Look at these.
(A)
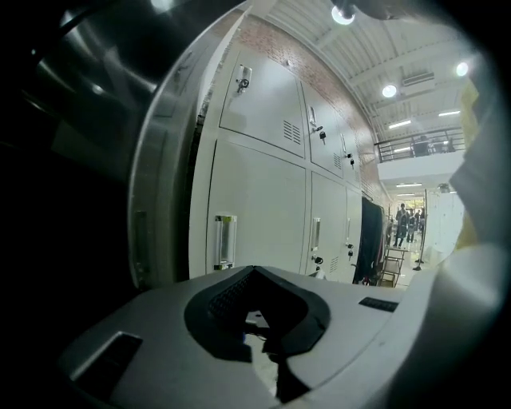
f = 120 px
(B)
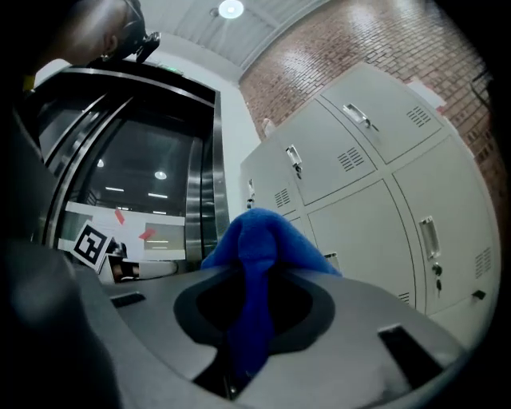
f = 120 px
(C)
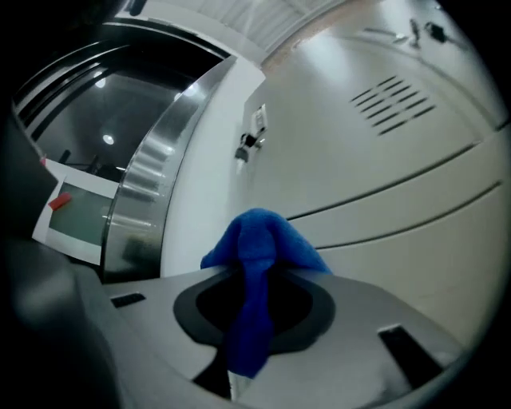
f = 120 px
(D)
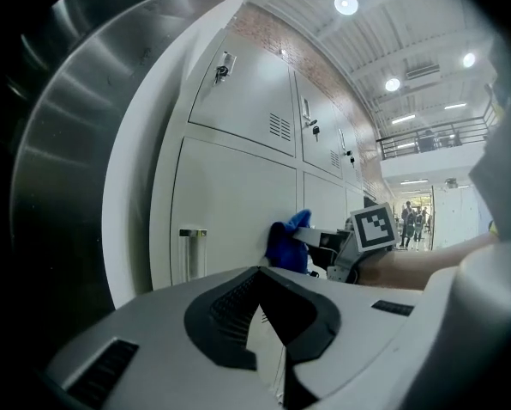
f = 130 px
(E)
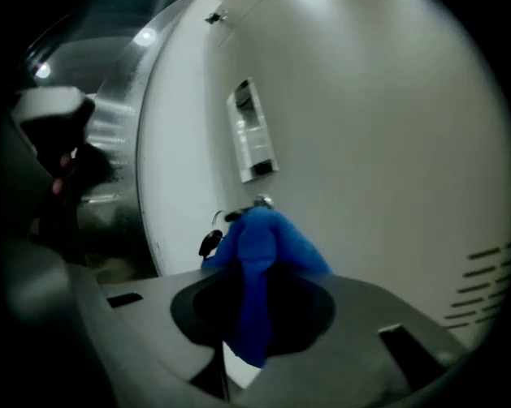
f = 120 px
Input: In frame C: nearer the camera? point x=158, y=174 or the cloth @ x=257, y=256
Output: cloth @ x=257, y=256
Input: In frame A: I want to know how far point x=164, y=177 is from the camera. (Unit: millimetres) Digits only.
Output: 168
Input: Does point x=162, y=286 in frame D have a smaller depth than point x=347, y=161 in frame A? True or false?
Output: True
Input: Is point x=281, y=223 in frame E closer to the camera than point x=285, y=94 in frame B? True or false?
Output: True
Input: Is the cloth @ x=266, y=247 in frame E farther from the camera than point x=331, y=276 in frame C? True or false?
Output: True
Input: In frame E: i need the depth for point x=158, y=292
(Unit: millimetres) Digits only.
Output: 44
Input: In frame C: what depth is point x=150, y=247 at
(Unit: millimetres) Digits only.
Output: 123
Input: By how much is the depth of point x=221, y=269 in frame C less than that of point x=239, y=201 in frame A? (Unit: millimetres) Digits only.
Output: 153
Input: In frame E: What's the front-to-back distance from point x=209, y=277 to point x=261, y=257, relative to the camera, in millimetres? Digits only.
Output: 21
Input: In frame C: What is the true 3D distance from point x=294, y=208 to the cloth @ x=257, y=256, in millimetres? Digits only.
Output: 59
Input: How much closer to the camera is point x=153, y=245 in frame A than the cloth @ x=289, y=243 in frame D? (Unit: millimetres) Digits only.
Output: 102
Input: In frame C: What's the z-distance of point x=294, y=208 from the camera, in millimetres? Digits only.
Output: 118
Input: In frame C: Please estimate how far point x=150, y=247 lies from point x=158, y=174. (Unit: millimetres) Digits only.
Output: 108
